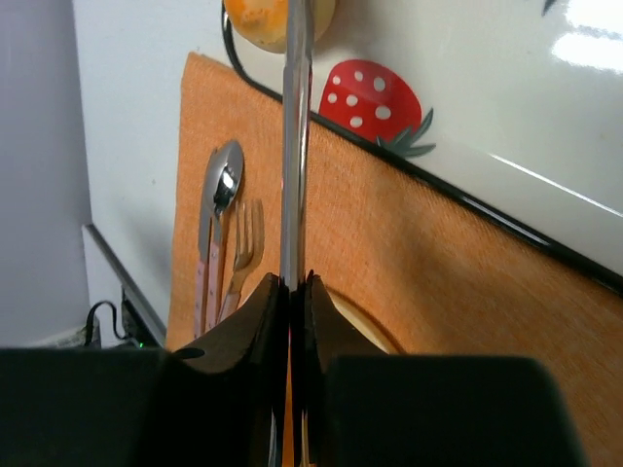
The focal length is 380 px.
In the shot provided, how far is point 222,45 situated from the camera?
0.967ft

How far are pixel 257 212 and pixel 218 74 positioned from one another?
109 millimetres

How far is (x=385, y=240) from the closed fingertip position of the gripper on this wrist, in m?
0.078

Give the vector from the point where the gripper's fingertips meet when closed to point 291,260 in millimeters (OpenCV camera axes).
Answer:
(0, -10, -22)

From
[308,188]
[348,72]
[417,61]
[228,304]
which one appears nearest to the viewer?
[417,61]

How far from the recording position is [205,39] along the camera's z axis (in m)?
0.308

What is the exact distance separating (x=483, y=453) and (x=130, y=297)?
0.647m

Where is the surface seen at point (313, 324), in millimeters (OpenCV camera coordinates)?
(1, 21, 93)

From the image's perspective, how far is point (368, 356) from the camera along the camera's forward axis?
3.4 centimetres

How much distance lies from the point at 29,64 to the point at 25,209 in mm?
250

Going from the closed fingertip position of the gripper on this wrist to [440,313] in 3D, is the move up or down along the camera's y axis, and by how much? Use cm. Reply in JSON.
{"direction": "down", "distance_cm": 2.2}

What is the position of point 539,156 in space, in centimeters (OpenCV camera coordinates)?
(9.5, -3.5, 15.7)

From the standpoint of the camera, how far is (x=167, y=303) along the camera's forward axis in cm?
51.0

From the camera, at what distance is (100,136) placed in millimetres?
559

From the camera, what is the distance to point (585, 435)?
15.6cm

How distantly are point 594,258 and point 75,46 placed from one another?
702mm

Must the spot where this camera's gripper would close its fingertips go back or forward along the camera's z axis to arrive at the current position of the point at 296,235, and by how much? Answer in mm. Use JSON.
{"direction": "back", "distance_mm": 22}

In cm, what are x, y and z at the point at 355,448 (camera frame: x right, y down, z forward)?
(0.3, 1.6, 2.9)

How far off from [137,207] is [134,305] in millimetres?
174

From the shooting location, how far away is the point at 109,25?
1.451 ft

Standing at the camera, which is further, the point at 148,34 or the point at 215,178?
the point at 148,34

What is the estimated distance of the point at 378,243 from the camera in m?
0.216

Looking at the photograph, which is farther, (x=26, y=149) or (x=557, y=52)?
(x=26, y=149)

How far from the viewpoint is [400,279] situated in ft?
0.691

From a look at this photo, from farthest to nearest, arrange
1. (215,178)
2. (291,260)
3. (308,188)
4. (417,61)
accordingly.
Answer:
(215,178), (308,188), (417,61), (291,260)

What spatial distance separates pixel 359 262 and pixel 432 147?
81mm
